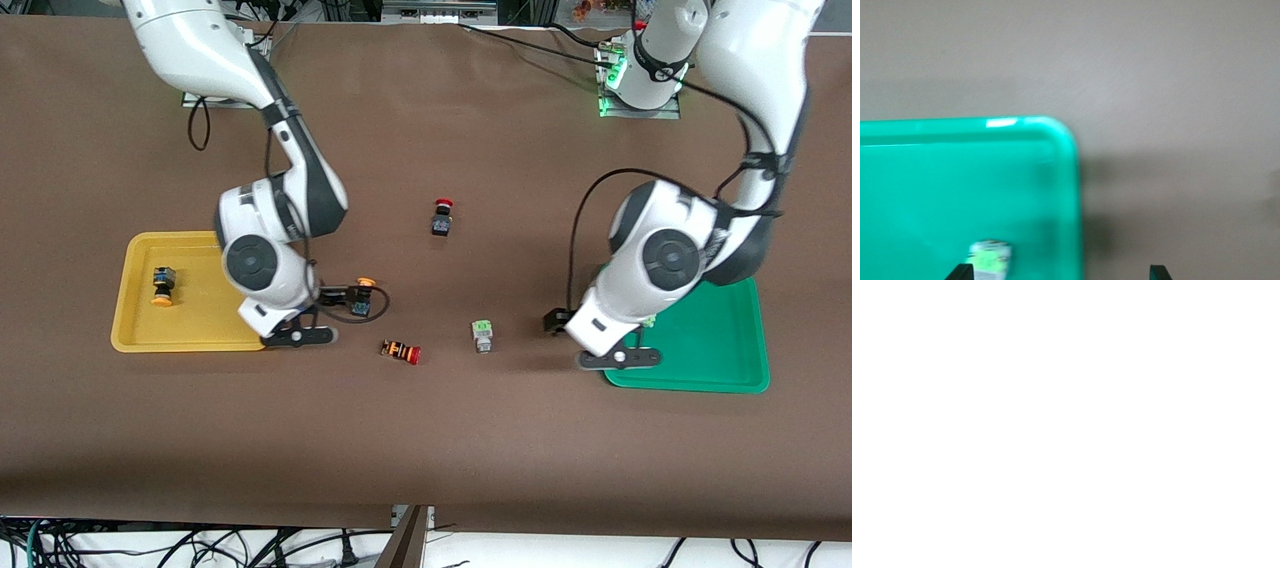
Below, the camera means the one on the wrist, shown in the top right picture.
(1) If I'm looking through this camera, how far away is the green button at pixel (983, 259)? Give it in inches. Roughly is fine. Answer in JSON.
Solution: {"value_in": 12}
